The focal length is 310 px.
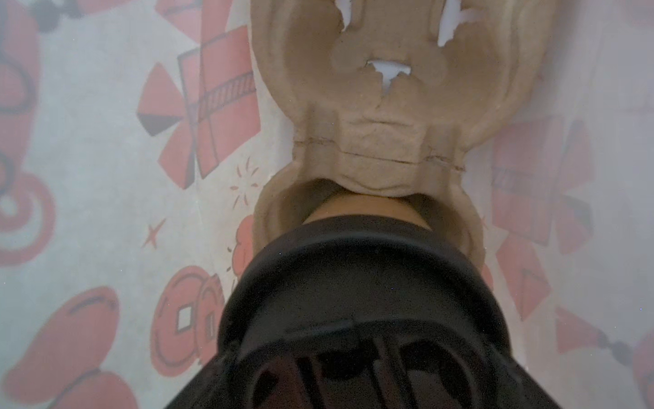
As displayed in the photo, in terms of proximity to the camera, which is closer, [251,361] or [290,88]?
[251,361]

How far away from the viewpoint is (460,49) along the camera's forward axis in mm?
120

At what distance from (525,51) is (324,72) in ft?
0.263

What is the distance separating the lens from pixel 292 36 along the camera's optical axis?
0.390 ft

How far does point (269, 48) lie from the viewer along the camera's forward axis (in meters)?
0.120

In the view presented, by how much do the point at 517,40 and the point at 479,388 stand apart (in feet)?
0.364

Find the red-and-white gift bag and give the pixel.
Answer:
(75, 145)

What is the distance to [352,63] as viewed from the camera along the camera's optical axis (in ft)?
0.428

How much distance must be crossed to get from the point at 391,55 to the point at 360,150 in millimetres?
45

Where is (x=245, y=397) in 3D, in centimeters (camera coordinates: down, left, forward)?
(4.5, 2.0, 8.3)

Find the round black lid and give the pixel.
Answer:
(359, 278)

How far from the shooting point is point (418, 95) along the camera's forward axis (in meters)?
0.124

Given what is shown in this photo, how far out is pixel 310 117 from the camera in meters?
0.122

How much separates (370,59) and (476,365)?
113 mm

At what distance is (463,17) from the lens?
12.0 cm

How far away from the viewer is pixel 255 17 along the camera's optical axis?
0.118 meters

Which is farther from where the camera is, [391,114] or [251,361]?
[391,114]

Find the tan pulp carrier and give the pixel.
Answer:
[387, 37]

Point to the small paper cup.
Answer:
(359,209)

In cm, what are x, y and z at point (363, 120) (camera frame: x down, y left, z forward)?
(-3.1, -1.5, 11.8)
